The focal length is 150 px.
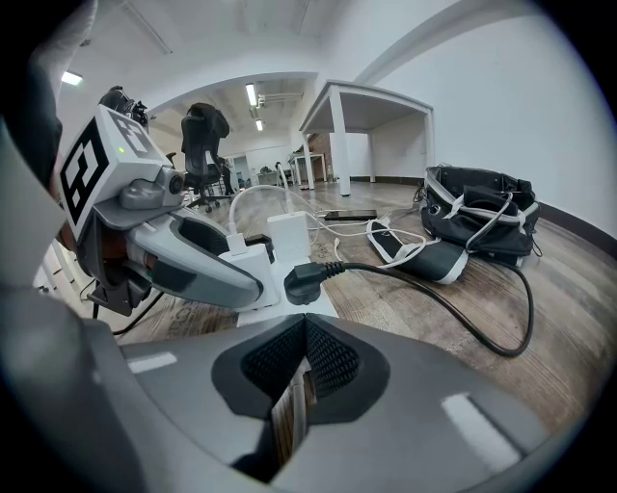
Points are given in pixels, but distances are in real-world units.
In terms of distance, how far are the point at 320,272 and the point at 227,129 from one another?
72.33 inches

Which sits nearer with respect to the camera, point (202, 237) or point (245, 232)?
point (202, 237)

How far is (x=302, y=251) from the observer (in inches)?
8.02

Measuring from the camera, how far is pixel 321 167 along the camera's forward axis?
12.500 ft

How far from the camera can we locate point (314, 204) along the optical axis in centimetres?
78.5

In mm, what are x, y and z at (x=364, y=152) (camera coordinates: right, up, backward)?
(836, 1356, -1894)

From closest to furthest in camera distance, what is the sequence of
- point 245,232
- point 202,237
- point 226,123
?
1. point 202,237
2. point 245,232
3. point 226,123

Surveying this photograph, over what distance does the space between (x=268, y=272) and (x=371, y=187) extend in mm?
1470

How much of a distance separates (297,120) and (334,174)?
322.4 centimetres

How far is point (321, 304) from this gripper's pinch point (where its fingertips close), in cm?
3.4

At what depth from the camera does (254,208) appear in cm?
96.6

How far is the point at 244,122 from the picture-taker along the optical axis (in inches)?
179.74

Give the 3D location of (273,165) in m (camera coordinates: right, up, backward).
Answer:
(-1.469, 3.194, -5.450)

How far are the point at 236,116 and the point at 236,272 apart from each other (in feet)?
23.851

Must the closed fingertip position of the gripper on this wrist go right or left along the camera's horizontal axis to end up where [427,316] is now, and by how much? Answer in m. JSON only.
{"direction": "right", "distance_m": 0.132}

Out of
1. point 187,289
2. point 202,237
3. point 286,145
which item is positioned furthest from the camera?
point 286,145

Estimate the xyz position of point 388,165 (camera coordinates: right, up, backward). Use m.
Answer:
(0.995, 0.971, -1.550)

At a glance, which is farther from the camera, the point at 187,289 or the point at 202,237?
the point at 202,237

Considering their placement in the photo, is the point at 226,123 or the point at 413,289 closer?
the point at 413,289

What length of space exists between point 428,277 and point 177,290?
24.9 cm

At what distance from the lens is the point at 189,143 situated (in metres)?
1.019

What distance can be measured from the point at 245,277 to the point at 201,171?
1.710 meters

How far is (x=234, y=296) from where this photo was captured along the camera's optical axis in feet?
0.308

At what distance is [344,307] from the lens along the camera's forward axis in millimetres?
153

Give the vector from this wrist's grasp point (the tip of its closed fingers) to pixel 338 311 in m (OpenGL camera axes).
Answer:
(0.040, -0.023, -0.042)

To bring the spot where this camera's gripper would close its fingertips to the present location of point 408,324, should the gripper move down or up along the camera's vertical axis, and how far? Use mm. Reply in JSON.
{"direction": "down", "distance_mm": 29}

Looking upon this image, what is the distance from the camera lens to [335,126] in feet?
2.496
